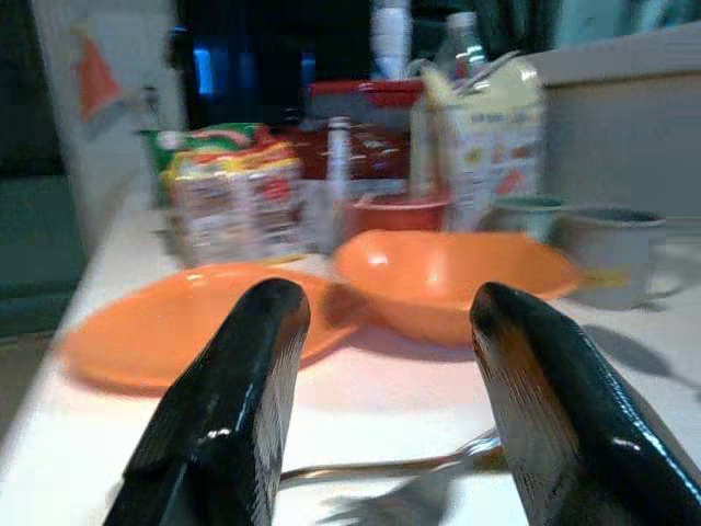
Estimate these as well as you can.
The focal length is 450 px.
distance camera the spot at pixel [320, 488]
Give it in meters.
0.218
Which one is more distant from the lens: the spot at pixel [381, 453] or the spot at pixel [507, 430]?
spot at pixel [381, 453]
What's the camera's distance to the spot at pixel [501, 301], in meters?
0.087
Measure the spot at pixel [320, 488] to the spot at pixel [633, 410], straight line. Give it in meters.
0.190
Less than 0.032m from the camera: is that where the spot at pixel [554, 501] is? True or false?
False.
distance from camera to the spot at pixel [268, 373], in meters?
0.068
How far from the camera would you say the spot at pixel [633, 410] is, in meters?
0.060
